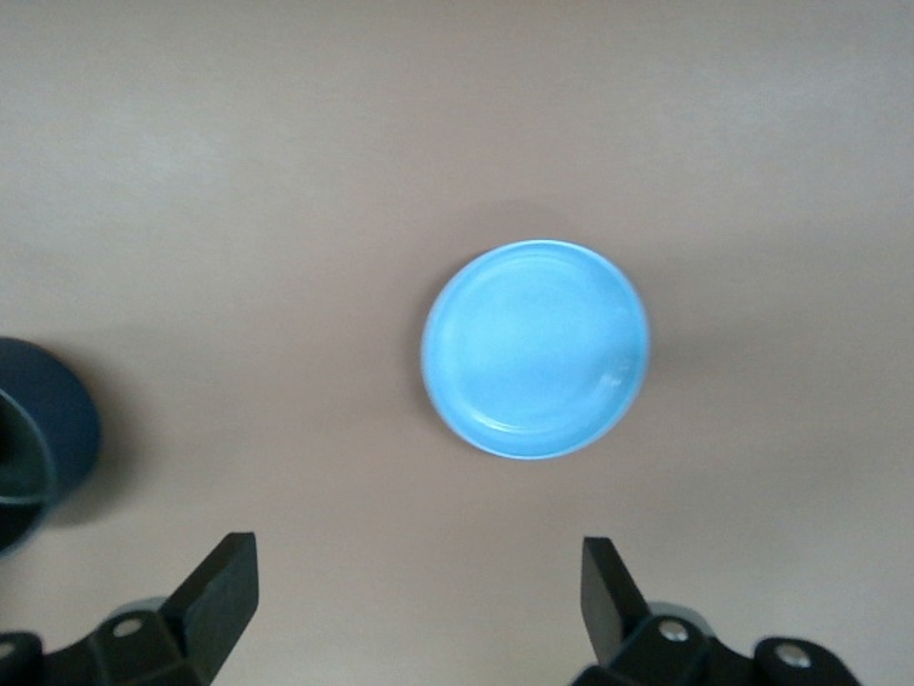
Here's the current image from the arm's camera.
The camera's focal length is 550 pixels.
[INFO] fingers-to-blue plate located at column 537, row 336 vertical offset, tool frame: 1 inch up
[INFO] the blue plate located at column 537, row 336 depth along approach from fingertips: 13 inches
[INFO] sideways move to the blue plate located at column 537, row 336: 3 inches right
